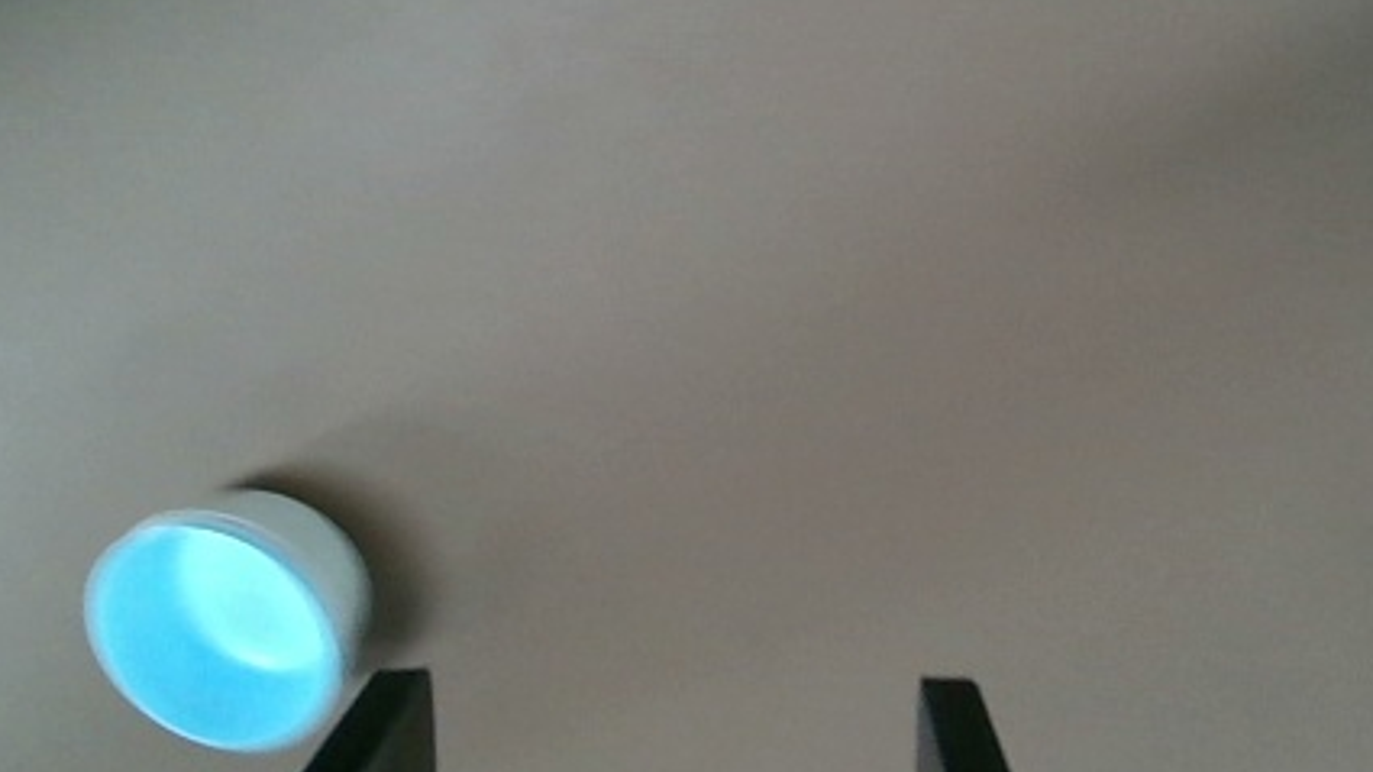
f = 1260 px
Q1. Tell me the width of the blue bowl in the real world.
A1. Approx. 12.8 centimetres

